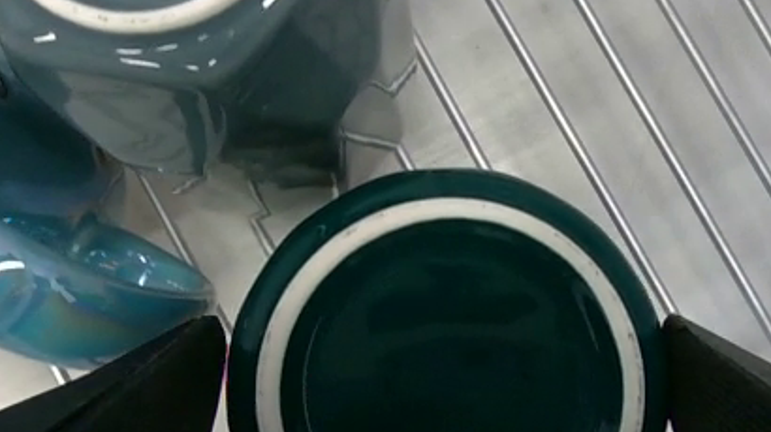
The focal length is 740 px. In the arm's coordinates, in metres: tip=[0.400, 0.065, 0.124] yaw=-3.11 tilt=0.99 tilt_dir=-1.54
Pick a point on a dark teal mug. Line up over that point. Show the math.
Dark teal mug: at (448, 402)
Spot straight below the gripper: (436, 323)
Gap right in the image ≈ 0.003 m
Gap up in the image ≈ -0.015 m
Image right, in the arm's axes = (cos(yaw), sin(yaw)) = (cos(-3.11), sin(-3.11)) = (-1.000, -0.032)
Image up, in the arm's axes = (-sin(yaw), cos(yaw)) = (0.032, -1.000)
Move = gap right * image right + gap up * image up = 0.003 * (-1.000, -0.032) + (-0.015) * (0.032, -1.000) = (-0.003, 0.015) m
Goal = tip + move = (0.400, 0.065) + (-0.003, 0.015) = (0.397, 0.080) m
Distance to move = sqrt((-0.003)^2 + 0.015^2) = 0.015 m
Lined up before the move (within 0.02 m)? 0.015 < 0.02, so yes
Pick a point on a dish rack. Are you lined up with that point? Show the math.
Dish rack: at (723, 2)
Spot straight below the gripper: (436, 323)
Gap right in the image ≈ 0.105 m
Gap up in the image ≈ 0.118 m
Image right, in the arm's axes = (cos(yaw), sin(yaw)) = (cos(-3.11), sin(-3.11)) = (-1.000, -0.032)
Image up, in the arm's axes = (-sin(yaw), cos(yaw)) = (0.032, -1.000)
Move = gap right * image right + gap up * image up = 0.105 * (-1.000, -0.032) + 0.118 * (0.032, -1.000) = (-0.101, -0.121) m
Goal = tip + move = (0.400, 0.065) + (-0.101, -0.121) = (0.299, -0.056) m
Distance to move = sqrt((-0.101)^2 + (-0.121)^2) = 0.158 m
Lined up (within 0.02 m)? 0.158 >= 0.02, so no
